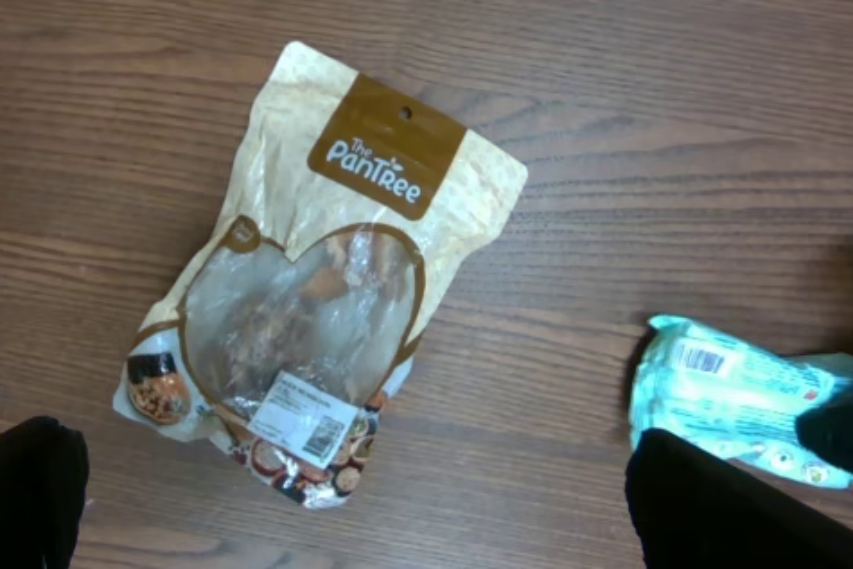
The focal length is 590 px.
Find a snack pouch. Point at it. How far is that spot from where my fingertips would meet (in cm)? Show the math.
Where the fingertips would meet: at (345, 453), depth: about 9.5 cm
Snack pouch: at (374, 191), depth: about 30.7 cm
Ahead = object depth - fingertip depth = 30.7 - 9.5 = 21.2 cm
Right of the fingertips: about 1.3 cm
Down from the fingertips: about -6.3 cm
Total distance = sqrt(ahead^2 + right^2 + down^2) = sqrt(21.2^2 + 1.3^2 + (-6.3)^2) = 22.2 cm
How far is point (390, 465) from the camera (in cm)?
34.2
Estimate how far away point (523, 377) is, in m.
0.338
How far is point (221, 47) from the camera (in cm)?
33.9
